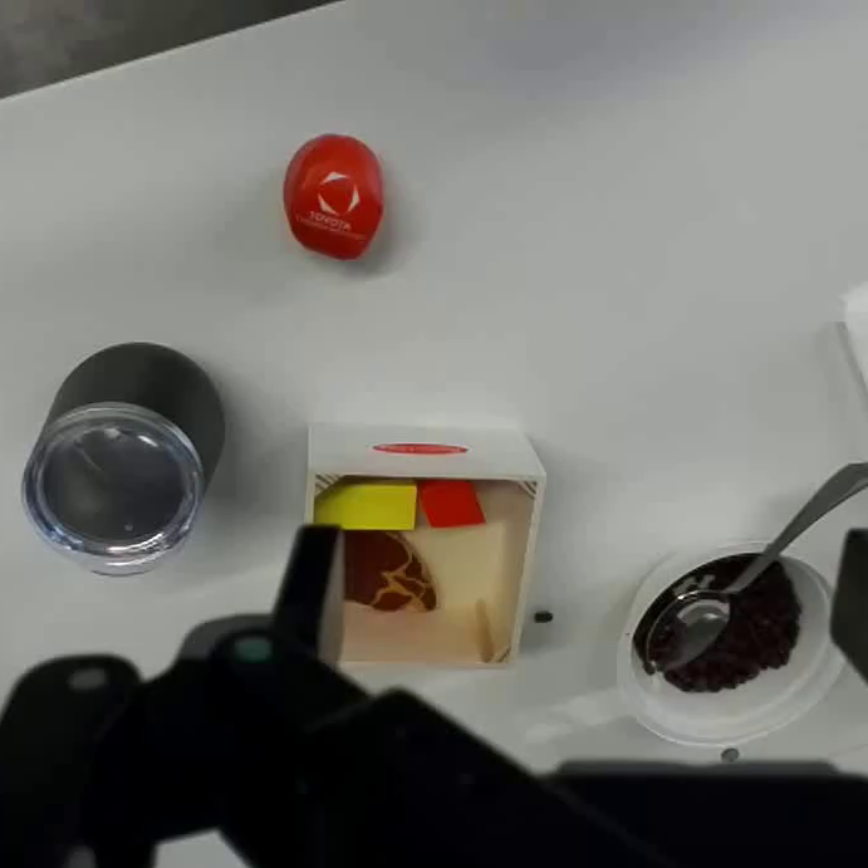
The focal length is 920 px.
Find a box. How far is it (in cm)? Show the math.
Pixel: (475, 557)
Opposite edges: (419, 663), (427, 427)
Size in pixels = √((427 − 419)² + (663 − 427)²) = 236 px
Real size ≈ 14.7 cm
Depth = focal length × real size / size in pixels = 920 × 14.7 / 236 = 57.3 cm
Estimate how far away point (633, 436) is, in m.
0.569
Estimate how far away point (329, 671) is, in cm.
11.1
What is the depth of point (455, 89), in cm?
47.6
